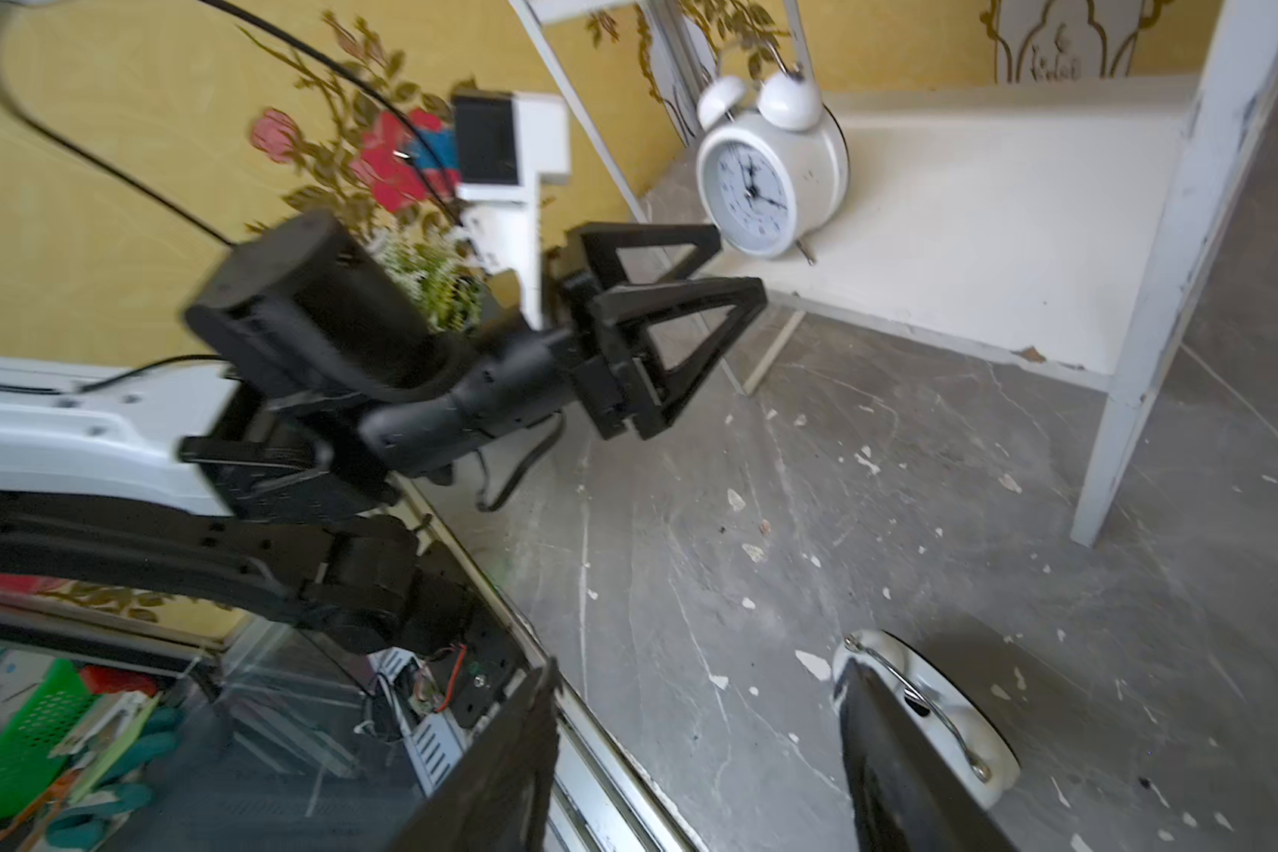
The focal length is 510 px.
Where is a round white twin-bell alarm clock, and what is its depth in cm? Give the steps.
Location: (773, 153)
Edge pixels: (697, 177), (846, 146)
Span in pixels = sqrt((846 - 697)^2 + (177 - 146)^2) = 152 px
Physical span: about 8.7 cm
Distance = focal length * physical span / span in pixels = 510 * 8.7 / 152 = 29.2 cm
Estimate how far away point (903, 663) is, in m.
0.249
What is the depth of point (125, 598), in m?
0.521
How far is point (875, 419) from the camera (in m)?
0.428
